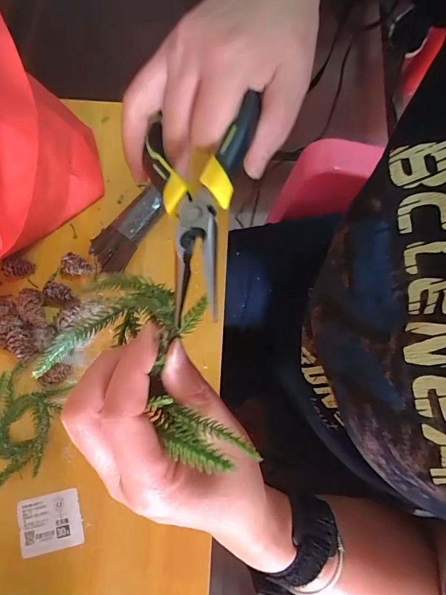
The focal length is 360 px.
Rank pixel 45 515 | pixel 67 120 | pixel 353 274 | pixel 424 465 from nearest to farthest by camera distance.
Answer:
pixel 424 465 < pixel 353 274 < pixel 45 515 < pixel 67 120

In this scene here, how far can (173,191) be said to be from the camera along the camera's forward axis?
18.5 centimetres

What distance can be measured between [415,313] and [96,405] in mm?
180

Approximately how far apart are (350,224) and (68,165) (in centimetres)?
28.8

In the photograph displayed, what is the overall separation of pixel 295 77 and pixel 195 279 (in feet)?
0.403

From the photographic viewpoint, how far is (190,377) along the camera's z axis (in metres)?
0.154

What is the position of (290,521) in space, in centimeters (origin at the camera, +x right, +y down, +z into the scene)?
(3.5, 12.1, 19.4)

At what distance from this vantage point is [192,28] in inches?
7.11

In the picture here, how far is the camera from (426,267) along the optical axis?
8.63 inches

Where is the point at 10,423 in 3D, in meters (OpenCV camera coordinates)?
(-0.216, 0.128, 0.328)

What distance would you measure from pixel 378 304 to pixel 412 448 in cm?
8.3

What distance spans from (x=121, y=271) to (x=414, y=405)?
0.290 metres

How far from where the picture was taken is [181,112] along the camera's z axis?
0.198m

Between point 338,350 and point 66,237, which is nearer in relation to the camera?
point 338,350

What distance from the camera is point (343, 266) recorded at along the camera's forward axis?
256 millimetres

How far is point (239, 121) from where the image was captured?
19.1cm

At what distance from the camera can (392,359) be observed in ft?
0.706

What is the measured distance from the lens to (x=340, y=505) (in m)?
0.281

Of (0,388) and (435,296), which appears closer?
(435,296)

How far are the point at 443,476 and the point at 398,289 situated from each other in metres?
0.101

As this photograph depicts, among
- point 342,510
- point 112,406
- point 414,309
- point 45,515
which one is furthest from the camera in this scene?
point 45,515

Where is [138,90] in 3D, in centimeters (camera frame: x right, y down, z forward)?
(-4.8, -11.2, 19.4)

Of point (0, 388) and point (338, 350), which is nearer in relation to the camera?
point (338, 350)
